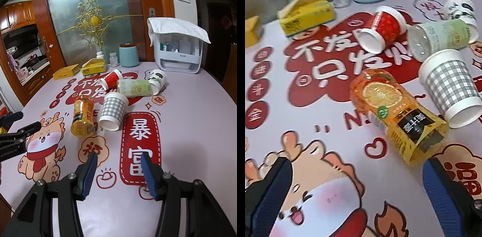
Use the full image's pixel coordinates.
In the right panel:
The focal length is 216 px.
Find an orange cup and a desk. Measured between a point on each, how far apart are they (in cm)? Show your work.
Orange cup: at (400, 117), depth ≈ 22.4 cm
Desk: at (321, 113), depth ≈ 32.4 cm
Gap in the image plane ≈ 9.8 cm
Depth gap = 32.4 − 22.4 = 10.0 cm
Distance = √(gap in the image plane² + depth gap²) = √(9.8² + 10.0²) = 14.0 cm
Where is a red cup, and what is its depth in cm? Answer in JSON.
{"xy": [384, 29], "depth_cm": 36.4}
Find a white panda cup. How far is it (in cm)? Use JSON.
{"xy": [460, 8], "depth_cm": 35.9}
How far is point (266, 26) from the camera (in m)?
0.602
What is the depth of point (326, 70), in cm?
39.1
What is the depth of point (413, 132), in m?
0.207
